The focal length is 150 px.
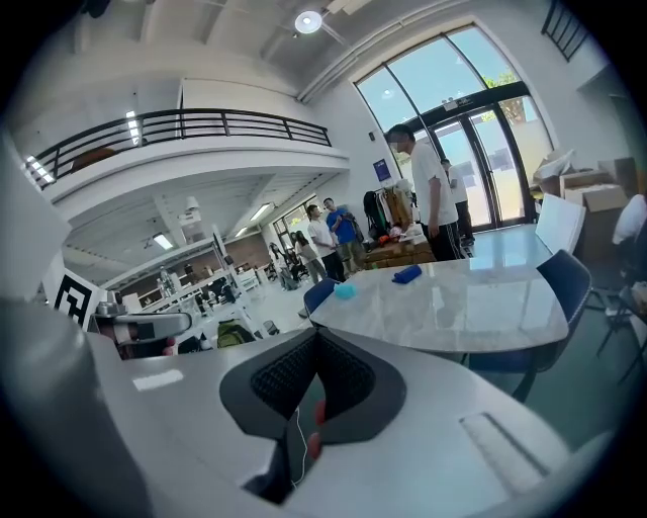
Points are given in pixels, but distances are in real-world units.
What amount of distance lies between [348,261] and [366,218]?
1352mm

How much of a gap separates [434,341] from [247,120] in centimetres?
343.2

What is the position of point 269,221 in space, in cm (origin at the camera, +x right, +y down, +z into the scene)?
(-205.7, -133.3, 573.9)

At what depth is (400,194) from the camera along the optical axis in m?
2.66

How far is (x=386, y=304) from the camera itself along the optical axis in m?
0.69

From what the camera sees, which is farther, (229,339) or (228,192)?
(228,192)

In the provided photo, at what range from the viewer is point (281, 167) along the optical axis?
2.19 meters

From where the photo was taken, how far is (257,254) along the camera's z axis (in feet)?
19.18

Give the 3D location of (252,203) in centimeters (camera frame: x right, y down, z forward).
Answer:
(-170.3, -125.1, 345.3)

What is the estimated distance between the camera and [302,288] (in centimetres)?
427.4

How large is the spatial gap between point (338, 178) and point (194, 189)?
10.560 ft

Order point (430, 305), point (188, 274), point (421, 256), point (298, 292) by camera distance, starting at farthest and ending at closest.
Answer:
point (298, 292) → point (421, 256) → point (188, 274) → point (430, 305)

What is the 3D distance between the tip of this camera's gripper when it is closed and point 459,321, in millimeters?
593

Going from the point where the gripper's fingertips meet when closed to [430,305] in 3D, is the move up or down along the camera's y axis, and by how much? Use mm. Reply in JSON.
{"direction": "down", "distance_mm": 155}

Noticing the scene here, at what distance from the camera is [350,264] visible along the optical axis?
3.00m

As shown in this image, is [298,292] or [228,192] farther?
[298,292]

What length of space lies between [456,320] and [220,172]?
243.1cm

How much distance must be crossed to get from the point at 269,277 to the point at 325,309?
223.50 inches

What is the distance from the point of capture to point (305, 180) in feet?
13.42

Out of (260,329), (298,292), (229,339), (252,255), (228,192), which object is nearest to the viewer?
(229,339)

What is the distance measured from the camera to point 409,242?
211.5 centimetres

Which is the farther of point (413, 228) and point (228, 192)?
point (228, 192)

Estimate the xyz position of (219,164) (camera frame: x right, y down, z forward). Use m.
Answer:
(-1.256, -1.116, 1.519)

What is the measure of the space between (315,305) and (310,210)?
1.86 m

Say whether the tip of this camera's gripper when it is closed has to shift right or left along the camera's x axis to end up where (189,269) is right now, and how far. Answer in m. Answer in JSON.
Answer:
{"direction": "left", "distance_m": 1.491}

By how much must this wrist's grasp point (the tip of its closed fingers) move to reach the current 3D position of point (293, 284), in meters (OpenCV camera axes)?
(-0.854, 0.840, 4.436)

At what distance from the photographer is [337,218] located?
268.0cm
